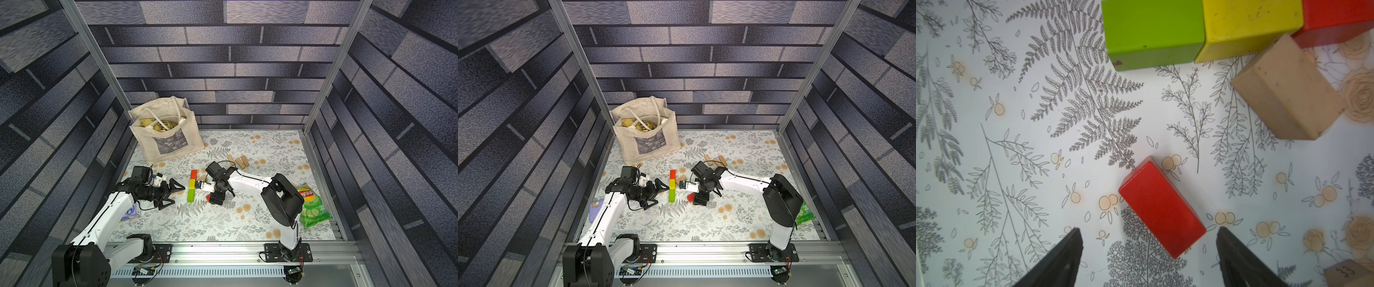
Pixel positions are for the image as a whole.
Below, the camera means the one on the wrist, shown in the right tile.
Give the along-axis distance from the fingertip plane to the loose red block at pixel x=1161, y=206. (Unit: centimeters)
1.6 cm.
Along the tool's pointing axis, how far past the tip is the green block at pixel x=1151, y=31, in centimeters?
5.4 cm.
